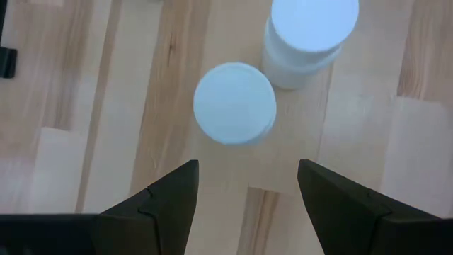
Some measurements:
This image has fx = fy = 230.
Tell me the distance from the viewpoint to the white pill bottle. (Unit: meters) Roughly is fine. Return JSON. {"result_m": 0.10}
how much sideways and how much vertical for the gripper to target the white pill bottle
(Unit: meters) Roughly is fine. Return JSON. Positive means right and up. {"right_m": 0.02, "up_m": 0.06}
